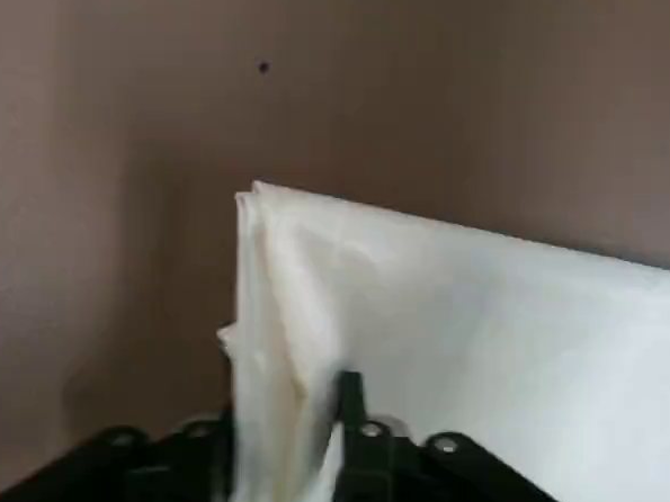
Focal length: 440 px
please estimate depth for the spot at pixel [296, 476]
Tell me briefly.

Roughly 13.3 cm.

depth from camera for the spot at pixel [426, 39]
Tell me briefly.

Depth: 17.3 cm.

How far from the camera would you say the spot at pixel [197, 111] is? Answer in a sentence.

It's 13.9 cm away.

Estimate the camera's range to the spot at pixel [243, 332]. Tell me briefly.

13.7 cm or so.

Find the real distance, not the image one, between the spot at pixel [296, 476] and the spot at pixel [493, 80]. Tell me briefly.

Around 17.2 cm.

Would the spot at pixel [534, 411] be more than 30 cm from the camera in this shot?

nope

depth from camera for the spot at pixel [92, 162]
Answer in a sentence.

I'd estimate 12.8 cm.

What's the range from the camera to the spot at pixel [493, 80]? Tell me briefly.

Roughly 18.8 cm from the viewpoint.

